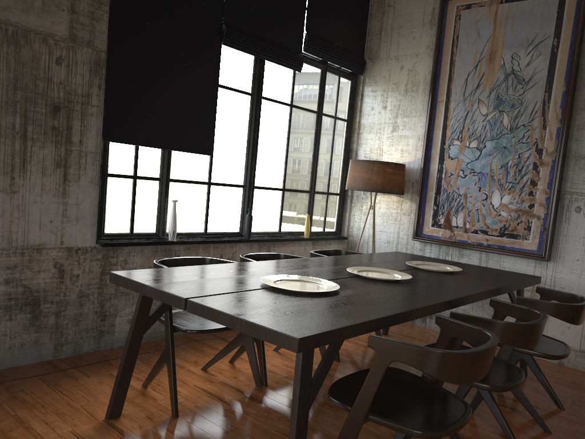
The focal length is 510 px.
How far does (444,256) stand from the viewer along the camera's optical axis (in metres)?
6.39

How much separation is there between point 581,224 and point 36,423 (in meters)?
5.33

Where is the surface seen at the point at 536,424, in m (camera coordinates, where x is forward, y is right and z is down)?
(3.93, 1.90, 1.46)

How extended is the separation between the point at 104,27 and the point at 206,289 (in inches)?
104

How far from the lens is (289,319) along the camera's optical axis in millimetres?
2511

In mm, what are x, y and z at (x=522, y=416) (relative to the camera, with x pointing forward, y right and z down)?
(4048, 1838, 1447)

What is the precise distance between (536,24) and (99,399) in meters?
5.72

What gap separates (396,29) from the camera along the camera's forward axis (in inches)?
268

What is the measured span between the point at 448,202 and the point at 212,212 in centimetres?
291

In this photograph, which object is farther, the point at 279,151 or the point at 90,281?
the point at 279,151

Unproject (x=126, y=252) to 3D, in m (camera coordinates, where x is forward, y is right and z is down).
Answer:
(4.69, -1.54, 0.16)

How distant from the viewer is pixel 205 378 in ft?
13.8

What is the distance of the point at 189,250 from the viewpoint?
523cm

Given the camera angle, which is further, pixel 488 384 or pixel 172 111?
pixel 172 111

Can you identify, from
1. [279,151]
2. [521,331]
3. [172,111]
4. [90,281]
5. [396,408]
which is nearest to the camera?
[396,408]

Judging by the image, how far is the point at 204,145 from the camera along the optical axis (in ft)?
17.1

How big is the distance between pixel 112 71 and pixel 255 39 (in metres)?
1.75

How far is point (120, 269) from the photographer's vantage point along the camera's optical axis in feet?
15.3

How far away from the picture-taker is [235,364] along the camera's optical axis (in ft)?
15.0

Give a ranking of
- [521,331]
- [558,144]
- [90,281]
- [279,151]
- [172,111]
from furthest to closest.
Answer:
[279,151], [558,144], [172,111], [90,281], [521,331]

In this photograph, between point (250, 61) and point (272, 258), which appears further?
point (250, 61)

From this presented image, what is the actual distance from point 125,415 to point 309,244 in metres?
3.70

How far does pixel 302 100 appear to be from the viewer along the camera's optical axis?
6.38 m
